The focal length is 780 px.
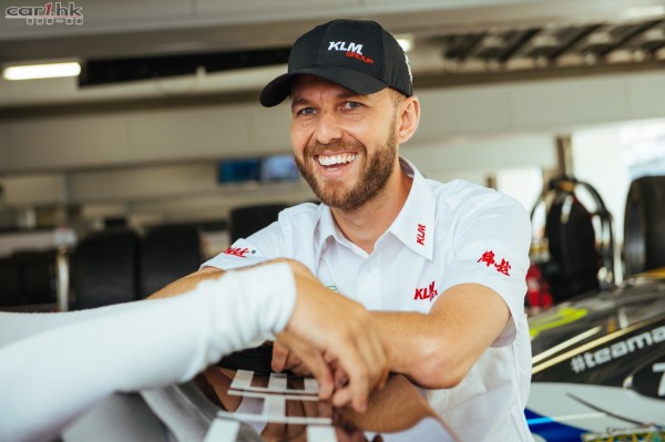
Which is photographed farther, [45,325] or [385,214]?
[385,214]

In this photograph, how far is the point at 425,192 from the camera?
1626 millimetres

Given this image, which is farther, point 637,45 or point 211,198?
point 211,198

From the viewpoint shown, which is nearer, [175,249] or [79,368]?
[79,368]

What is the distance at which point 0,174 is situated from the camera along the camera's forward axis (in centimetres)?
988

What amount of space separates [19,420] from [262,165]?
1181 centimetres

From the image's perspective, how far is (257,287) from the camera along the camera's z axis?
0.69m

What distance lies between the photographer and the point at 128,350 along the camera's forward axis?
667 mm

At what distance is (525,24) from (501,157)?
7691mm

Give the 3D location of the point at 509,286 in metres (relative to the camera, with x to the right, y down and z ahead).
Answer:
(0.30, 0.11, 1.30)

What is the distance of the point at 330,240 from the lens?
1671 millimetres

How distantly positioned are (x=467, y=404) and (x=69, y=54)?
5107mm

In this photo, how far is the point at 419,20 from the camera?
18.5 feet

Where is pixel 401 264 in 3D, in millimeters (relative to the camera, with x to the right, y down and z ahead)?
(138, 86, 1558)

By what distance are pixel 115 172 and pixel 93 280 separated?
8500mm

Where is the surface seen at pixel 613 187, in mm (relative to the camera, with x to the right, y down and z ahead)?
(5495, -650, 15273)

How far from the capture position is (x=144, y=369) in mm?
674

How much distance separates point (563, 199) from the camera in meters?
4.90

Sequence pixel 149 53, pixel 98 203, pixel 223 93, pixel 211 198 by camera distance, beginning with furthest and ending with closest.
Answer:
pixel 211 198, pixel 98 203, pixel 223 93, pixel 149 53

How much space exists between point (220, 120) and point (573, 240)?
590cm

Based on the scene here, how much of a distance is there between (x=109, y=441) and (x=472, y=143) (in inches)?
505

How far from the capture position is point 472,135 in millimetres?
9719

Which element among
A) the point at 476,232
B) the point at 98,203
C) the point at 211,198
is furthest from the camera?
the point at 211,198
